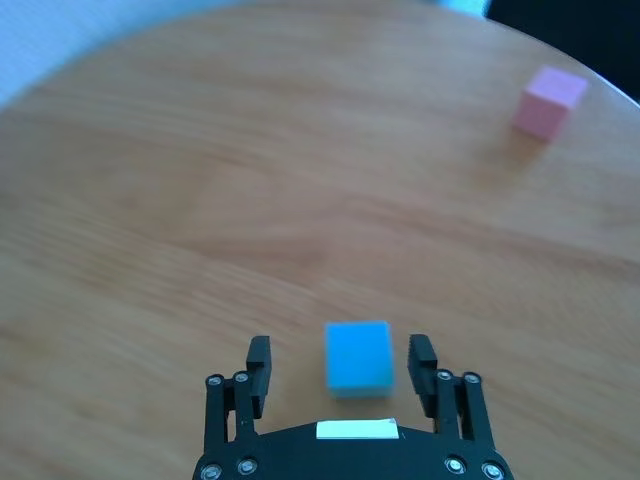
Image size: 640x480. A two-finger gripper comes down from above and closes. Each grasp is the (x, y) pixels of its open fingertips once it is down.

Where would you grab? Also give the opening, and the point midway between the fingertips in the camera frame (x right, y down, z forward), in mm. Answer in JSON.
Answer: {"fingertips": [[507, 100], [582, 127]], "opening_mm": 53, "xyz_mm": [160, -91, 272]}

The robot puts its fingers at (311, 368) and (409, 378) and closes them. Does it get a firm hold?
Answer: Yes

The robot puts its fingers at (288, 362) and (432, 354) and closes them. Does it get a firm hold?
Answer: Yes

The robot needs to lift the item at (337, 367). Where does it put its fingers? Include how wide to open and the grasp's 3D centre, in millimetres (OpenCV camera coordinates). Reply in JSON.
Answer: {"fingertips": [[309, 366], [411, 364]], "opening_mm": 52, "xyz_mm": [23, 63, 202]}

